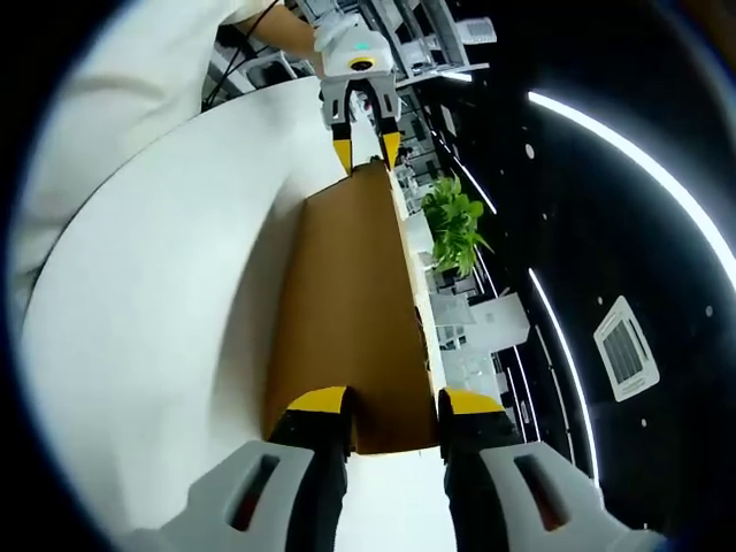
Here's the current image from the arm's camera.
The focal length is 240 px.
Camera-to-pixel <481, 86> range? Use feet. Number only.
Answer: 9.6
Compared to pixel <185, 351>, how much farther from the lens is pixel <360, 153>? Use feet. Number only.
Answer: 2.2
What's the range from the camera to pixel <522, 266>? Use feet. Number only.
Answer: 14.6
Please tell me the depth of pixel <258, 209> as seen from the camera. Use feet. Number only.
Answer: 0.7
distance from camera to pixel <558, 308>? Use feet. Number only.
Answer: 10.8
